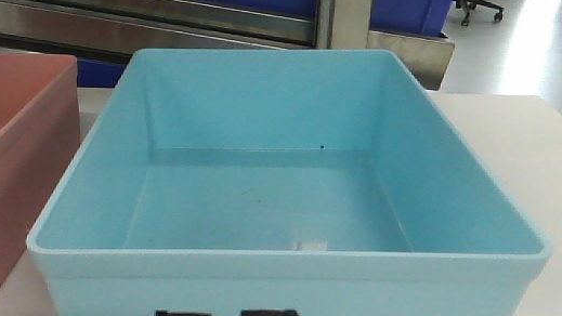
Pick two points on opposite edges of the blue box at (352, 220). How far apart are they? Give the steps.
Actual size: about 23.7 cm
Edges: (40, 215), (533, 223)
Apparent size = sqrt((533 - 40)^2 + (223 - 215)^2) = 493 px
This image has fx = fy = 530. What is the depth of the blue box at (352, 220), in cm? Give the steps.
Depth = focal length * actual size / apparent size = 530 * 23.7 / 493 = 25.5 cm
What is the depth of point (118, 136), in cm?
39.9
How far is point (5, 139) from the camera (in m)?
0.343
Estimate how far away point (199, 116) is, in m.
0.524
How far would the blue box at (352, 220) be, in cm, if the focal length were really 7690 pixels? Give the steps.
Depth = focal length * actual size / apparent size = 7690 * 23.7 / 493 = 369.7 cm
